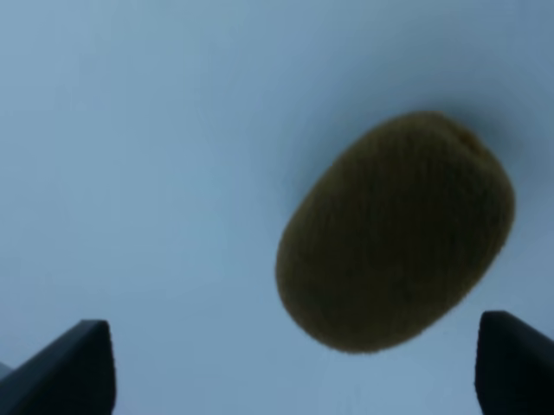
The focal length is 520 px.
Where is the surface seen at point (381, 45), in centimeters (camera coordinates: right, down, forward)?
(3.3, -5.2, 16.4)

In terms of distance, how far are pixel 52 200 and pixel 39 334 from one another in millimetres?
69

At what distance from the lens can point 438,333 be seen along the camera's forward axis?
0.686 ft

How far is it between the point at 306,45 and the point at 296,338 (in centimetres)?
11.9

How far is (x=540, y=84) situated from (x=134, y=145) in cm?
13.7

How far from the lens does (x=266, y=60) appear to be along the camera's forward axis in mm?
170

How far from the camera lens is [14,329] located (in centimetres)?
23.6

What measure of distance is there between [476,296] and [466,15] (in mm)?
102

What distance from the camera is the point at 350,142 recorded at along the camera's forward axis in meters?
0.179

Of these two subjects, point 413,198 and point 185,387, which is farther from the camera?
point 185,387

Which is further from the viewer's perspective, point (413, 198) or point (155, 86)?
point (155, 86)

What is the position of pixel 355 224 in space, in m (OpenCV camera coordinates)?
(0.022, 0.004, 0.142)

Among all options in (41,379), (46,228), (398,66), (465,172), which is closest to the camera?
(41,379)

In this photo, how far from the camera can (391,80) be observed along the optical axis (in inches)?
6.62

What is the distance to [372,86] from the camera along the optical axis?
170 mm

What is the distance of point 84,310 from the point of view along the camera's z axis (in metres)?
0.226

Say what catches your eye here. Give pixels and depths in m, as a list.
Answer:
- kiwi [396,231]: 0.141 m

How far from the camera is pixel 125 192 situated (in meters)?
0.199
